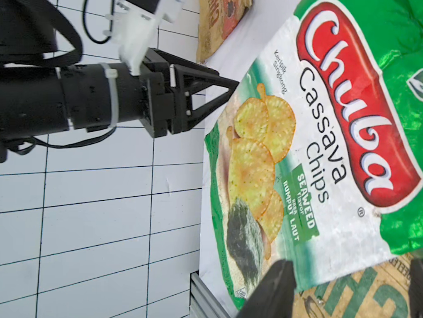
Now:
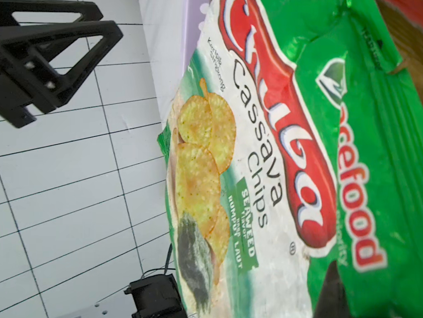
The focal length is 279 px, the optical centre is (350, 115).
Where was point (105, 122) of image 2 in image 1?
[151, 182]
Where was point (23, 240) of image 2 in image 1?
[38, 306]
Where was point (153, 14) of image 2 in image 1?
hidden
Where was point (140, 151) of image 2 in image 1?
[174, 217]
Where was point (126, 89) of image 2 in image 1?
[177, 152]
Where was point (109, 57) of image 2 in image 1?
hidden
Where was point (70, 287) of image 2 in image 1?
out of view
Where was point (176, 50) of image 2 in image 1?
hidden
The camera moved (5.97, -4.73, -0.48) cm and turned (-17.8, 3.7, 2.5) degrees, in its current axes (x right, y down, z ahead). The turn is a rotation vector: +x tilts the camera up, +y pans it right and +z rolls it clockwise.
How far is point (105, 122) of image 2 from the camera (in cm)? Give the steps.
Match in image 1: (151, 182)
Lens distortion: small, but non-square pixels can throw off triangulation
Depth by eye ≈ 63.4 cm
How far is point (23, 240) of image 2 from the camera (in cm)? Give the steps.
Match in image 1: (38, 306)
Lens distortion: small, but non-square pixels can throw off triangulation
Depth by eye ≈ 55.8 cm
